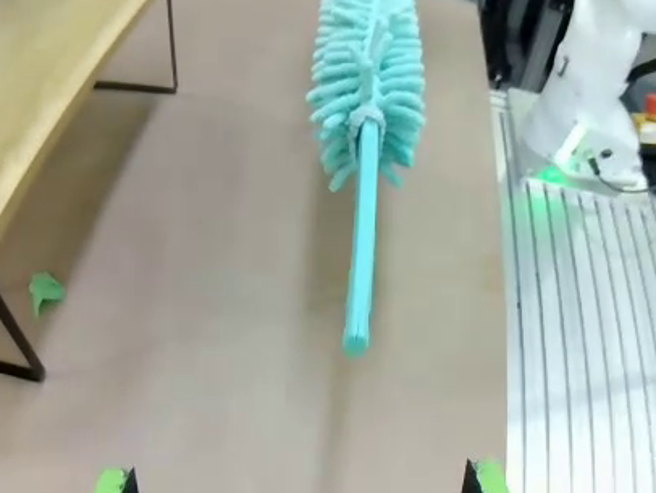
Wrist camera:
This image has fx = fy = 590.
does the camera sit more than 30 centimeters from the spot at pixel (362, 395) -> Yes
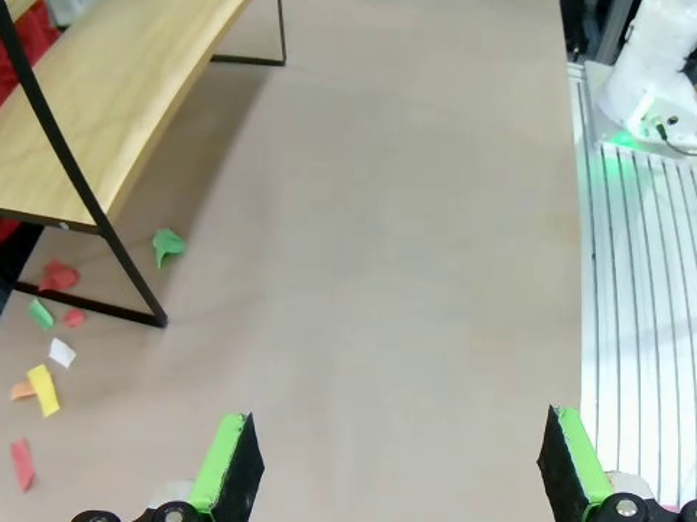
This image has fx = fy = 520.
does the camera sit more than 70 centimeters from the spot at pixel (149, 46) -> No
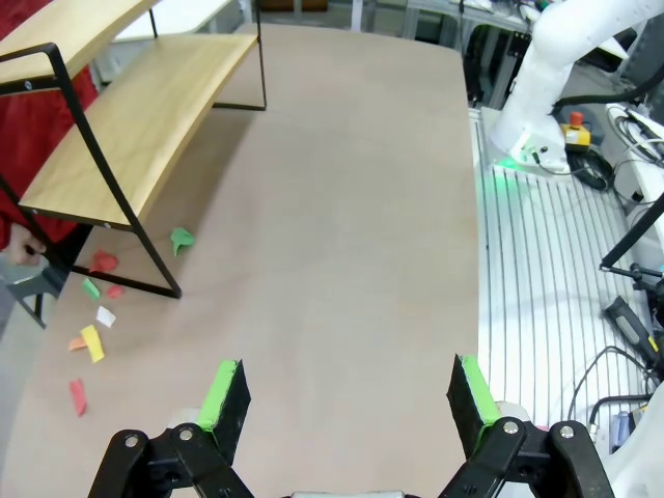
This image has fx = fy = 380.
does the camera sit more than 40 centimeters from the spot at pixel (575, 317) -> Yes
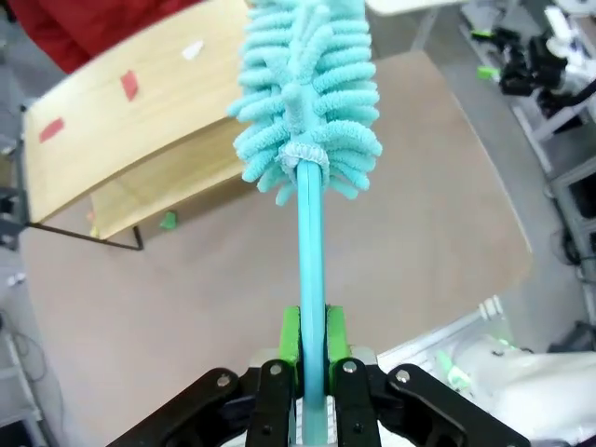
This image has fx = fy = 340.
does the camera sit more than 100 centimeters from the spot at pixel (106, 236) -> No
